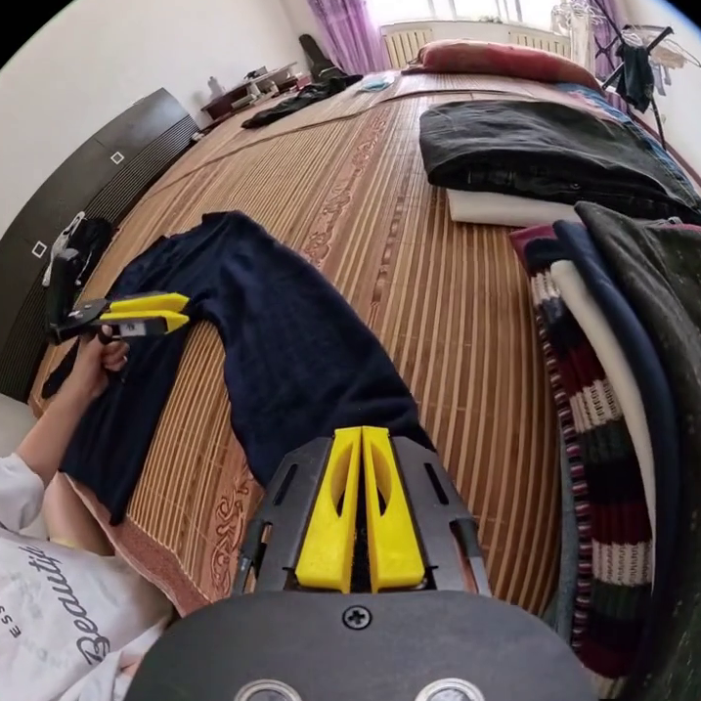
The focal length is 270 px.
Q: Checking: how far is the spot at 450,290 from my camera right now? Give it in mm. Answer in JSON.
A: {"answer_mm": 276}
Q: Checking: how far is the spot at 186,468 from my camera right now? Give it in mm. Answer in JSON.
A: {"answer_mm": 312}
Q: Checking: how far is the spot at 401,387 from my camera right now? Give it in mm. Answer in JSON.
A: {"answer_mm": 227}
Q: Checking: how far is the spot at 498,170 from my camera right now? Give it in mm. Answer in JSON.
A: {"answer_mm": 284}
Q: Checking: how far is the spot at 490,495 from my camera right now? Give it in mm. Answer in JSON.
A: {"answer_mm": 177}
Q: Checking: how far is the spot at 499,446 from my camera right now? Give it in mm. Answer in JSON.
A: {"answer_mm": 194}
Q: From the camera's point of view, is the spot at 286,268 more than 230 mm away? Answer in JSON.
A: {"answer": true}
